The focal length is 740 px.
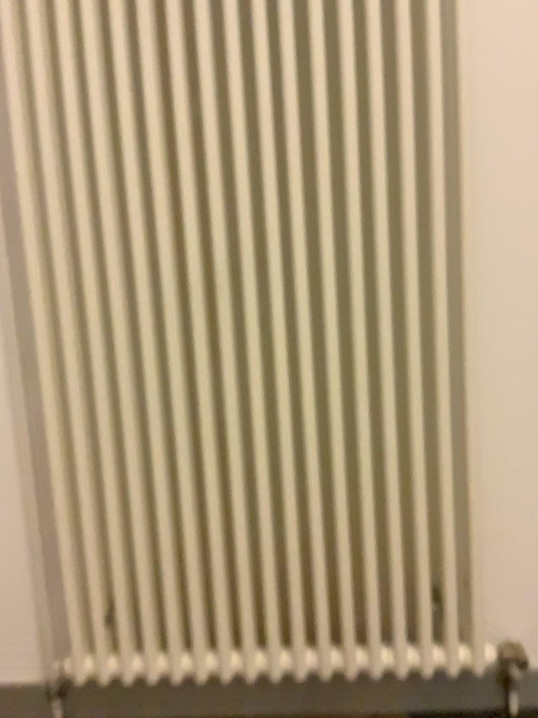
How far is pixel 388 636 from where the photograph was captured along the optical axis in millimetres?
1351

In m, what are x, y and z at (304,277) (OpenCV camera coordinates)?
(0.06, -0.14, 1.30)

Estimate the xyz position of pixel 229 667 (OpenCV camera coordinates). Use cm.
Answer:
(-8, 61, 146)

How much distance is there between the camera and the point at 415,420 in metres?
1.27

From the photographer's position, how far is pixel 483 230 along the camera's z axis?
130 cm

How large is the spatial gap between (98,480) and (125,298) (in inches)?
13.2

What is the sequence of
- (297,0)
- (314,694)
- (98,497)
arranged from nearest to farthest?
(297,0) → (98,497) → (314,694)

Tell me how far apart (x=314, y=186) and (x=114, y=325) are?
43 cm

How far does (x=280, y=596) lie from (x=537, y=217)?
86cm

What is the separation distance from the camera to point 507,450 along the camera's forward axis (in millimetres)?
1362

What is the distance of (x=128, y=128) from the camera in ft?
4.06

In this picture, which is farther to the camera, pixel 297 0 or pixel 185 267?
pixel 185 267

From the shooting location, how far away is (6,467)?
4.75 ft

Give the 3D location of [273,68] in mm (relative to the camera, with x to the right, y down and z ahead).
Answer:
(8, -472, 1190)

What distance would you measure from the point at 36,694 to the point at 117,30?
1.28 meters

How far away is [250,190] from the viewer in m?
1.22

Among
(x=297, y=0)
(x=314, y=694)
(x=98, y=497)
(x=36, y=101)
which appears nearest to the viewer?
(x=297, y=0)

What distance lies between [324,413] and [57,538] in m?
0.58

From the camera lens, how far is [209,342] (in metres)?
1.33

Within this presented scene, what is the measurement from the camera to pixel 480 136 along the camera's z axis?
1.27m

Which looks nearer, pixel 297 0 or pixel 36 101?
pixel 297 0

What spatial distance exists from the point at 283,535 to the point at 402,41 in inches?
35.3
